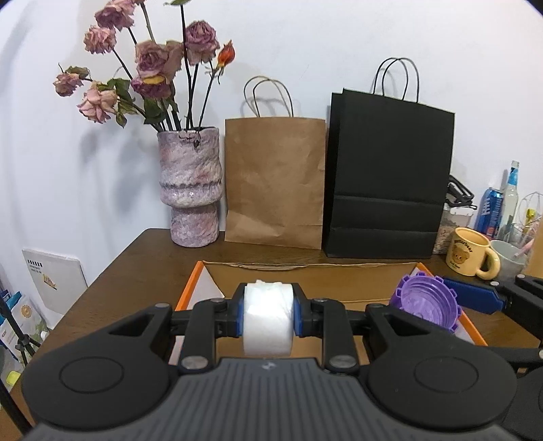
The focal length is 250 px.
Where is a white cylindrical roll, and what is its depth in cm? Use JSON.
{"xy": [268, 304], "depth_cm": 11.4}
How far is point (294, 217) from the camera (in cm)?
52.1
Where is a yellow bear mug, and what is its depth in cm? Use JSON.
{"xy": [470, 248], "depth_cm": 40.6}
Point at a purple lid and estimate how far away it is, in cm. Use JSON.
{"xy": [423, 296], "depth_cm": 15.2}
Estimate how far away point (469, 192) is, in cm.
48.6
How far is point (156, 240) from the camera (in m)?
0.550
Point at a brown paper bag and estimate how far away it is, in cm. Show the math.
Location: (274, 167)
Opposite edges: (225, 160), (324, 164)
Apparent size = sqrt((324 - 225)^2 + (164 - 160)^2) = 99 px
True size ≈ 20.8 cm
Distance = focal length * true size / apparent size = 250 * 20.8 / 99 = 52.5 cm
